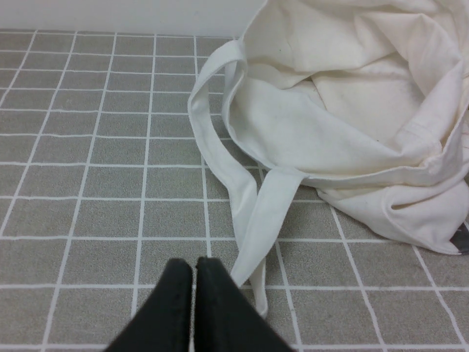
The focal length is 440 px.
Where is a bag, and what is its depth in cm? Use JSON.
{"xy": [351, 71], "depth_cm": 42.9}
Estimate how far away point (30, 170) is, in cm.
34.1
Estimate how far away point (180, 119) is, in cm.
40.5
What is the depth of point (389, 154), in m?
0.282
